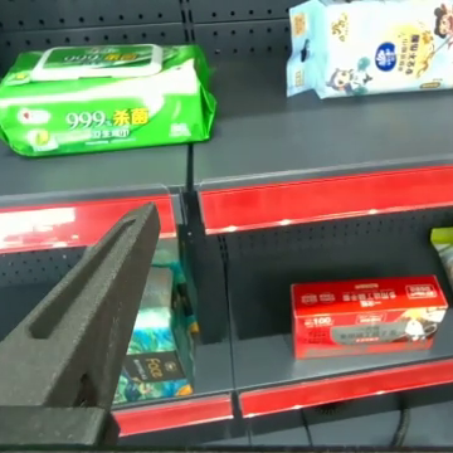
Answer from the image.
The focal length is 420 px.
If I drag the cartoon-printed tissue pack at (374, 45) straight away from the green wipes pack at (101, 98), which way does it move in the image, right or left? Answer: right
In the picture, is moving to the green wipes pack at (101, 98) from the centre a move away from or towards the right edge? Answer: away from
